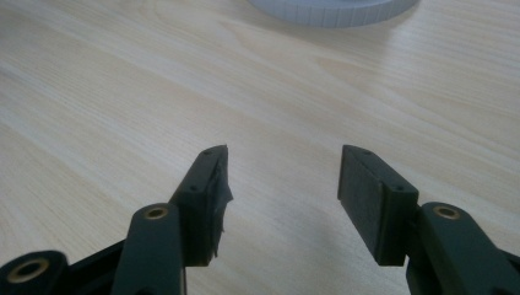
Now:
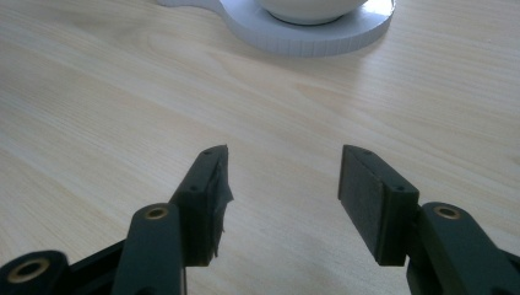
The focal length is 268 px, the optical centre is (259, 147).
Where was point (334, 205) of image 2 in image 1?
hidden
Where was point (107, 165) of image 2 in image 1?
[111, 144]
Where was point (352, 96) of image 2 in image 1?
[380, 72]
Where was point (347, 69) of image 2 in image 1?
[375, 41]
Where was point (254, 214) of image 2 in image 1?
[268, 201]
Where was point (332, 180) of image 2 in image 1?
hidden
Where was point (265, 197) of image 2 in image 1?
[281, 183]
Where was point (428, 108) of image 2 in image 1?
[468, 87]
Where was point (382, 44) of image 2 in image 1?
[415, 14]
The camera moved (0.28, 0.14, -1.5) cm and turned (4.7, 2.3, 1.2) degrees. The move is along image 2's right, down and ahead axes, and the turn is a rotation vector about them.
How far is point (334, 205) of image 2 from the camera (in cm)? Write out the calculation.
Same point in image 1: hidden, so can't triangulate
Depth ≈ 14.7 cm
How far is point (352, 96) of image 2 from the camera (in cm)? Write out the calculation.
Same point in image 1: (380, 72)
Lens distortion: small
Without the rotation = (380, 72) rotated by (-4.7, -2.3, -1.2) degrees = (364, 94)
Parallax in x = 364 - 352 = 12 px
Pixels from centre = 364 - 259 = 105 px
Depth = (focal length · move right - pixels from centre · move ahead) / parallax = (268 · 0.28 - 105 · (-1.5)) / 12 = (75.04 - (-157.5)) / 12 = 232.54 / 12 = 19.4 cm
